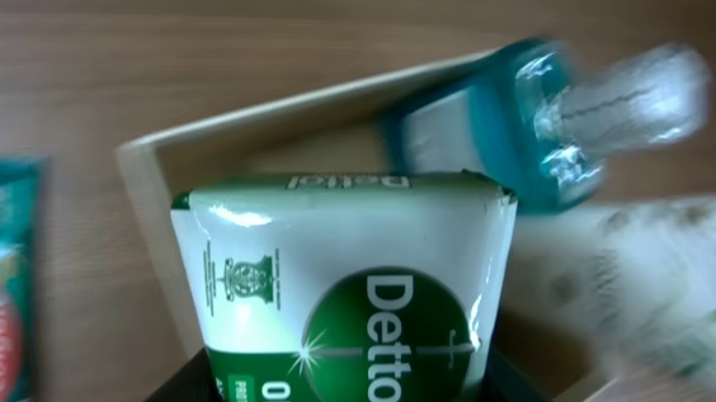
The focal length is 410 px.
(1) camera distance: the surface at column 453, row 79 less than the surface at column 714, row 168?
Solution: Yes
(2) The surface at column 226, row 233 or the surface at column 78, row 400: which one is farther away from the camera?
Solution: surface at column 78, row 400
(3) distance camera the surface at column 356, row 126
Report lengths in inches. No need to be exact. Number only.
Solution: 11
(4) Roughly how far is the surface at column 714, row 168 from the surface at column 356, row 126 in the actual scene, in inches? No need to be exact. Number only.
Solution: 15
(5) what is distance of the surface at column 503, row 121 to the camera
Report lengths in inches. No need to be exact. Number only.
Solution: 7
